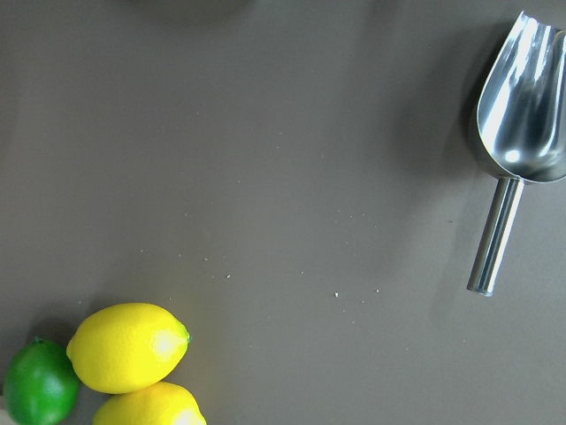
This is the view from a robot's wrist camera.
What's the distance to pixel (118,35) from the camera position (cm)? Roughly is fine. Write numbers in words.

thirty-four centimetres

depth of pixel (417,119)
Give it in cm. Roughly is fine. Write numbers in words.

thirty-six centimetres

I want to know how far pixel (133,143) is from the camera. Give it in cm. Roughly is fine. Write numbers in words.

thirty-five centimetres

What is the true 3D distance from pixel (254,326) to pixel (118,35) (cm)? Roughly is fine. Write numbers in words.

twenty-seven centimetres

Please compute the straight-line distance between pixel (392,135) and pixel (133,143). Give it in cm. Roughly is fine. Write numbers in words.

twenty-two centimetres

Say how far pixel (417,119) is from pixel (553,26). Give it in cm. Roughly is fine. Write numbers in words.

fourteen centimetres

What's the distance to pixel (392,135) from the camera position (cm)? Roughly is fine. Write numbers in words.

thirty-six centimetres

